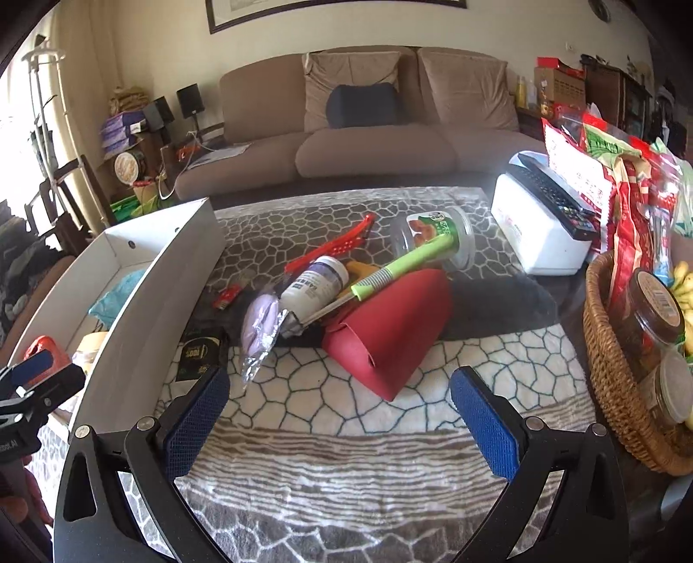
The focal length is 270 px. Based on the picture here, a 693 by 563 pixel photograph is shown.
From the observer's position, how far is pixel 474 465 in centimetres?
16.3

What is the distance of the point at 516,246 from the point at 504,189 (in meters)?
0.098

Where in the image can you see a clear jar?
(435, 230)

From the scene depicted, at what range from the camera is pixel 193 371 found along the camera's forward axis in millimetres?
235

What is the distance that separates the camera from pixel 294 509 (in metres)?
0.157

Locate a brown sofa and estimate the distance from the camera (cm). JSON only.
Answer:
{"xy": [368, 130], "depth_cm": 103.9}

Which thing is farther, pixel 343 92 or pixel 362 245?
pixel 343 92

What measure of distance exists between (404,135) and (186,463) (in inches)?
45.94

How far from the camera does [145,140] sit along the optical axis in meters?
1.231

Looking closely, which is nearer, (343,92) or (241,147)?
(343,92)

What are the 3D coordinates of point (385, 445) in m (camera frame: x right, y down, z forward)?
(0.038, 0.133, 0.194)

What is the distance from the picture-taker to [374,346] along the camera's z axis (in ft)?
0.629

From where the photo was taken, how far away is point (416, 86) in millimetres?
1147

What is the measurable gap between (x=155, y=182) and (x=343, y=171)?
3.386ft

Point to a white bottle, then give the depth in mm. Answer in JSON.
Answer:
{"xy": [316, 282], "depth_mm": 288}

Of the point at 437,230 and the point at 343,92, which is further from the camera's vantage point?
the point at 343,92

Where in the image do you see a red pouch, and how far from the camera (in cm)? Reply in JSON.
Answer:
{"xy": [390, 329], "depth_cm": 20.0}

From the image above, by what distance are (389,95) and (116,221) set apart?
160.1cm

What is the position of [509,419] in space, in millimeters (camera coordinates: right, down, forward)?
(53, 42, 65)

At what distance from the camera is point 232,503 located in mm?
159

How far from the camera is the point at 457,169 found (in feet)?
2.988

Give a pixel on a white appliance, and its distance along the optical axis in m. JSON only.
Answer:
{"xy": [546, 225], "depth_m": 0.256}
